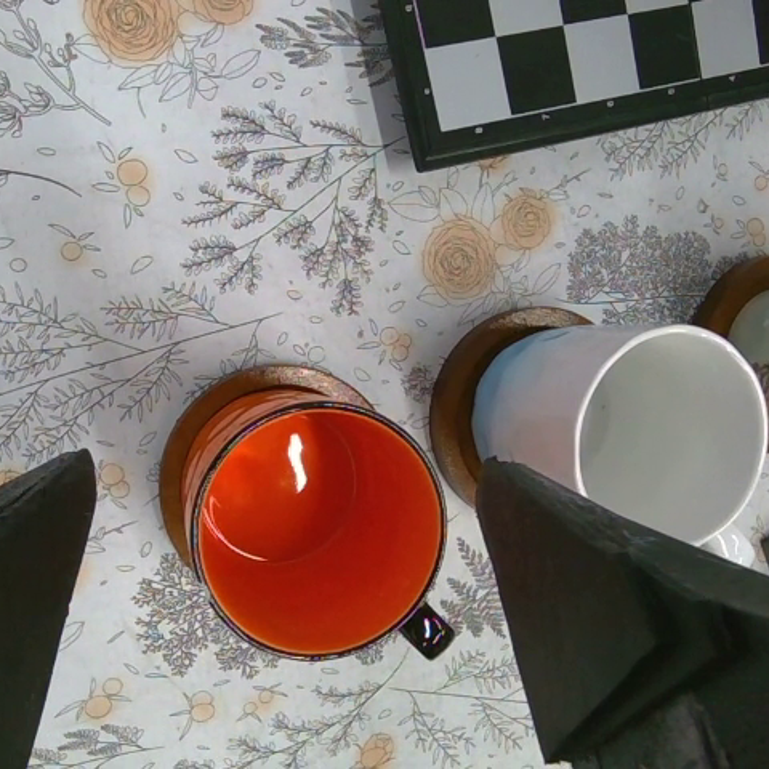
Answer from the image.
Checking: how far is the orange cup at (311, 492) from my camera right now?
12.2 inches.

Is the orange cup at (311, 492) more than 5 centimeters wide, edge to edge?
Yes.

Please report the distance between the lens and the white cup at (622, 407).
13.1 inches.

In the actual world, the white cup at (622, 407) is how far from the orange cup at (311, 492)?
6.2 inches.

